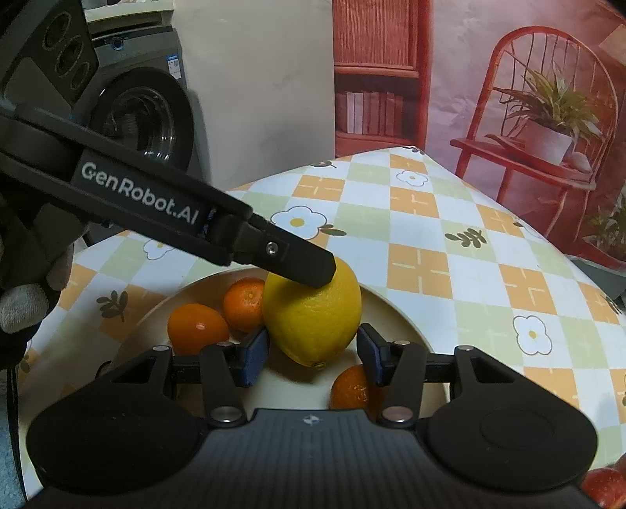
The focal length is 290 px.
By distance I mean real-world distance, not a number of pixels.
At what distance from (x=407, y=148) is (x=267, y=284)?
1.313 ft

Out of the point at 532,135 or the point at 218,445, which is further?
the point at 532,135

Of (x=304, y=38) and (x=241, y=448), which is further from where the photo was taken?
(x=304, y=38)

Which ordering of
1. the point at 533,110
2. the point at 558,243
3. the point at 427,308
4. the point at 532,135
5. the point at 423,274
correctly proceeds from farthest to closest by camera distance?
the point at 558,243, the point at 532,135, the point at 533,110, the point at 423,274, the point at 427,308

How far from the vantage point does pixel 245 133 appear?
103.0cm

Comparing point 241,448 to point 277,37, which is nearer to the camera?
point 241,448

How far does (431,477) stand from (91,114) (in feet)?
3.046

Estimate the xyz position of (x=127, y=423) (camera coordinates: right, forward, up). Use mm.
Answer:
(-39, 46, -35)

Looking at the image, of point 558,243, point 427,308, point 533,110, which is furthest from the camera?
point 558,243

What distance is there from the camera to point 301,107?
900 mm

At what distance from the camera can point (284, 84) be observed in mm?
860

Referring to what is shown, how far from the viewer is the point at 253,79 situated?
87.4 centimetres

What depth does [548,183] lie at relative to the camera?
535mm

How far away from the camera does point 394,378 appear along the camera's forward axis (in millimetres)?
73

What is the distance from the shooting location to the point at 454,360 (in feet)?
0.274

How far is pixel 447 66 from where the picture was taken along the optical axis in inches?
18.15

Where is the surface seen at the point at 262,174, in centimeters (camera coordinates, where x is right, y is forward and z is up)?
(-19.6, 113.5, 33.8)

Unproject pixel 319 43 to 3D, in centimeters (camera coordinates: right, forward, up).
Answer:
(2.4, 73.1, 66.9)

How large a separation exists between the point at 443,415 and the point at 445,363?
0.121 ft

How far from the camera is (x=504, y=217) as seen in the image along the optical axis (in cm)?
29.2

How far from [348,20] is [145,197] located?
0.623 meters

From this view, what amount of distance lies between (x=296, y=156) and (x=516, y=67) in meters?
0.798

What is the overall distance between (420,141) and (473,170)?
156mm
